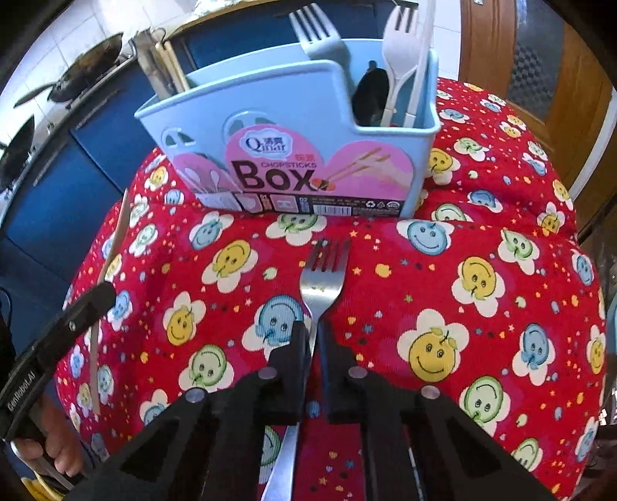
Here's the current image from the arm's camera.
Query: Ranking the surface at (333, 312) and the surface at (329, 403) by distance from the camera, which comes out farther?
Result: the surface at (333, 312)
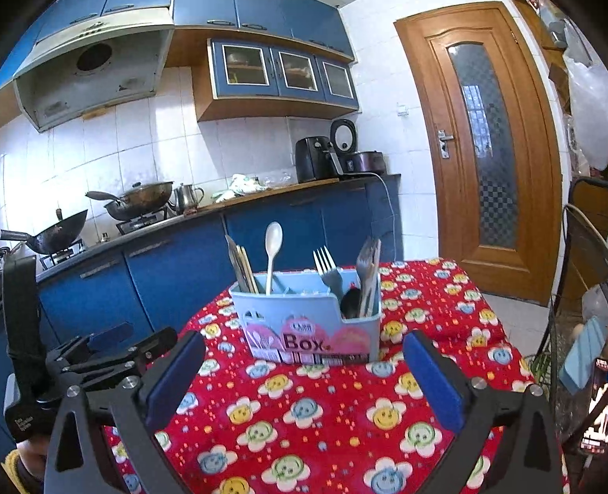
Query: Ranking the surface at (149, 386) and the surface at (358, 169) by distance from the camera, which comes out farther?
Result: the surface at (358, 169)
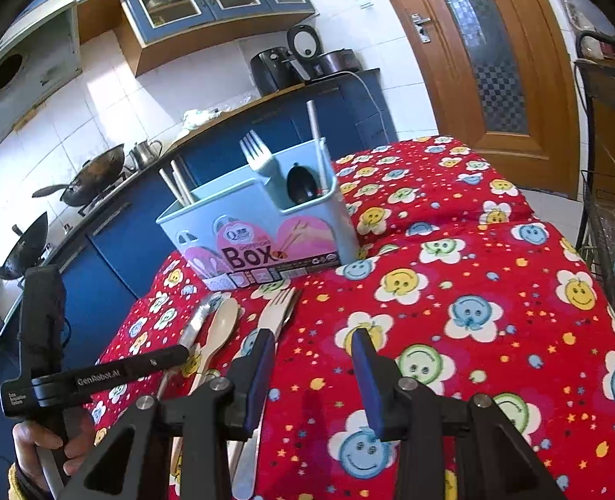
Query: Ranking the surface at (236, 129) and the surface at (472, 246) by distance from the camera, which comes out farther?
Result: the surface at (236, 129)
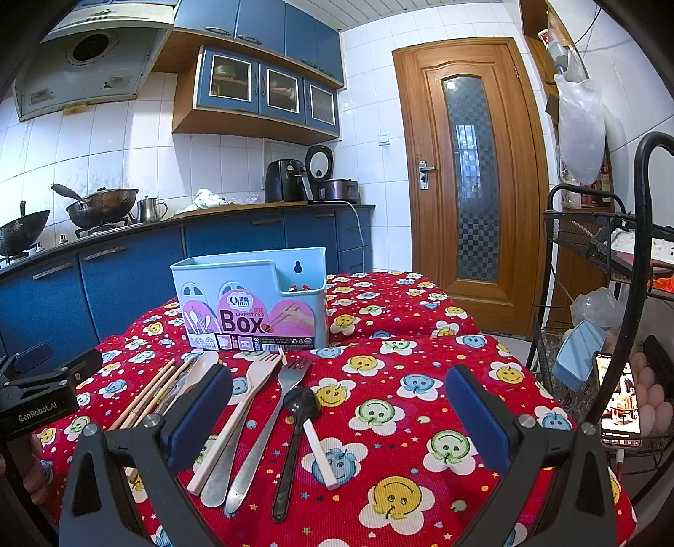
Query: Ranking the surface at (498, 264) and the surface at (466, 420) by distance from the camera, which comes out farther?
Result: the surface at (498, 264)
